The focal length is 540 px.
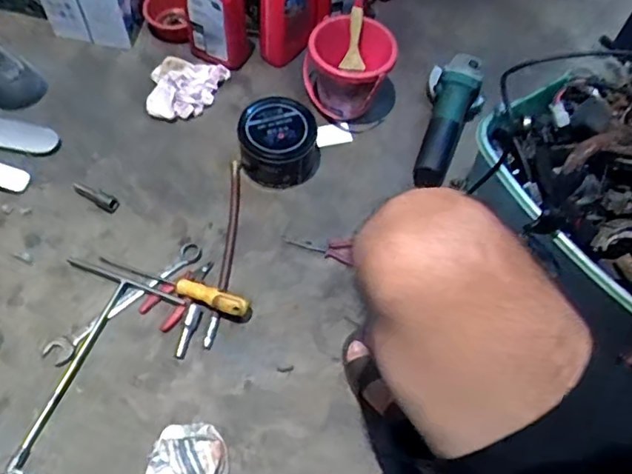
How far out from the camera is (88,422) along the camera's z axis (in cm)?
73.8

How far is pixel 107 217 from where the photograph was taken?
886 mm

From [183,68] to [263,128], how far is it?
27.1cm

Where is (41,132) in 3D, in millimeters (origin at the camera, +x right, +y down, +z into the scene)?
(-483, -184, 952)

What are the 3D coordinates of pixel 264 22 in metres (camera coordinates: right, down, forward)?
(-0.101, -0.423, 1.064)

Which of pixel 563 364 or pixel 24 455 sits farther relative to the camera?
pixel 24 455

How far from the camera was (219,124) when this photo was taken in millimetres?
1037

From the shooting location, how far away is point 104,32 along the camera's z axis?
1.086m

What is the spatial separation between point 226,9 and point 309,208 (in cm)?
41.4

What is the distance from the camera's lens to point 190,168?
977 mm

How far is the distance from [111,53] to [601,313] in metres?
1.014

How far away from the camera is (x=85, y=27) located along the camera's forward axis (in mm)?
1082

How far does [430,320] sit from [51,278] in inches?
26.49

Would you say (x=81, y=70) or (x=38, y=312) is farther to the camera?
(x=81, y=70)

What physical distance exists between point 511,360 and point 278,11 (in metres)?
0.842

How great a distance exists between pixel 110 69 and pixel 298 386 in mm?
733

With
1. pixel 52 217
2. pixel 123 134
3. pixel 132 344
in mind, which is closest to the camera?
pixel 132 344

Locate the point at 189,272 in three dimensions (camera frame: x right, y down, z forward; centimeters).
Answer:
(-19.8, 5.5, 84.3)

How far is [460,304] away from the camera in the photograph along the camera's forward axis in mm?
336

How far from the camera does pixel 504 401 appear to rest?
354mm

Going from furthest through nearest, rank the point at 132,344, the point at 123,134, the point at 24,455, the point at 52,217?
the point at 123,134 → the point at 52,217 → the point at 132,344 → the point at 24,455

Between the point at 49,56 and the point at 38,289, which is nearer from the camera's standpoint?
the point at 38,289

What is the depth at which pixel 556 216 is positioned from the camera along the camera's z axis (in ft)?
2.330
